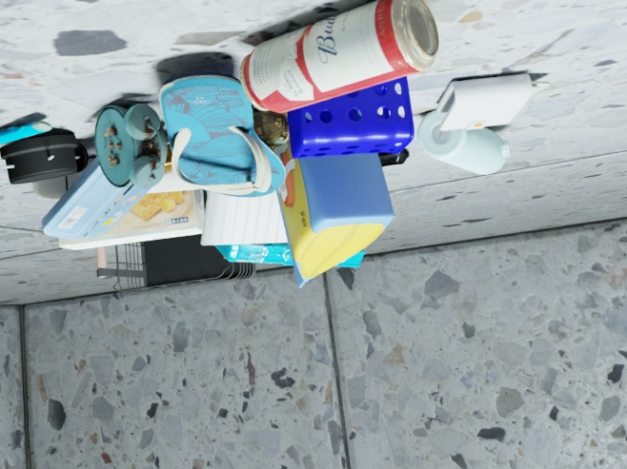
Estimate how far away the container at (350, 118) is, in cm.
90.4
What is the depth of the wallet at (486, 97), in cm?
102.6
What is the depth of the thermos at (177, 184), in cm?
117.0
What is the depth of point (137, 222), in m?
1.23
